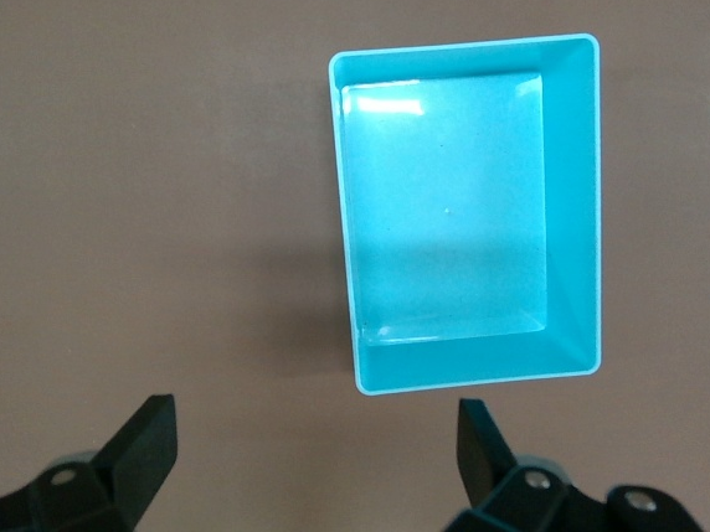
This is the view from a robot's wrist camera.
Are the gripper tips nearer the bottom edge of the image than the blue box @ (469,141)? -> yes
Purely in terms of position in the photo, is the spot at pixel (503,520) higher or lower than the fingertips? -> lower
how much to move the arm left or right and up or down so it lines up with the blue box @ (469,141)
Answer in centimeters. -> 14.3 centimeters to the right, 12.1 centimeters up
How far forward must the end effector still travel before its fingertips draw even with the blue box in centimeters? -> roughly 38.1 centimeters
